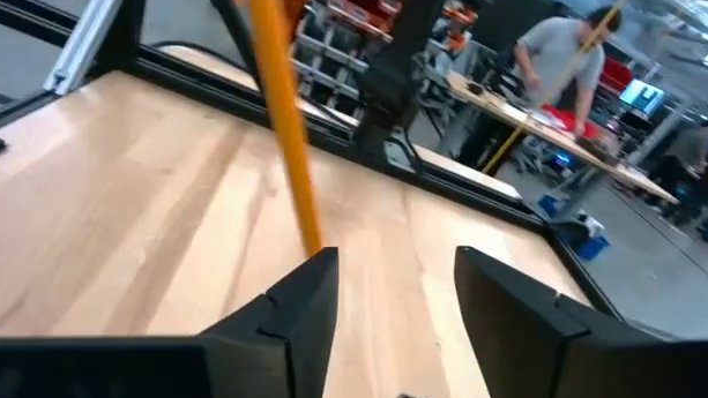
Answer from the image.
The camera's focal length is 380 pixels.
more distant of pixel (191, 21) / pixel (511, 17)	Pixel (511, 17).
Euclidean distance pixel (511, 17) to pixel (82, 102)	4.28 metres.
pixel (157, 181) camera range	0.35 metres.
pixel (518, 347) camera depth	0.07 metres.
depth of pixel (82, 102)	0.40 metres.
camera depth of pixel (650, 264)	3.43 metres.
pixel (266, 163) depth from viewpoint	0.46 metres.
